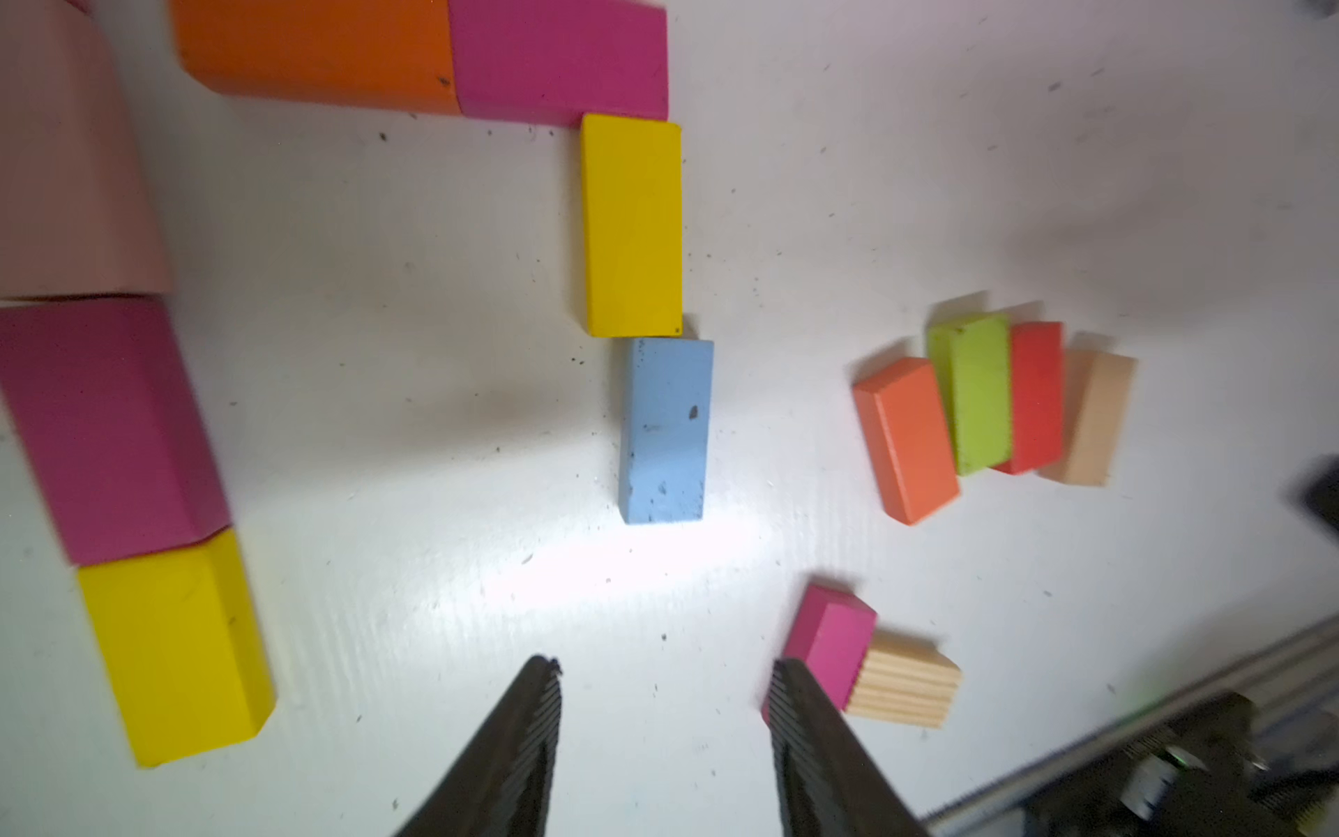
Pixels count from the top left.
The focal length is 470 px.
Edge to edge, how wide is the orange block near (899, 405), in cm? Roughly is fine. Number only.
3

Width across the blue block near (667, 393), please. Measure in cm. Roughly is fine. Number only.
3

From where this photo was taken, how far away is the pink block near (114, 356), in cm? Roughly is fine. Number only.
11

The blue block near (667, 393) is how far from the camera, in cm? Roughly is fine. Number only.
15

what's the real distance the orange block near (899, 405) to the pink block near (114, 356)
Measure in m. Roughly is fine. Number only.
0.23

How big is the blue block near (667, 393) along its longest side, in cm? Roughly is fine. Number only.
6

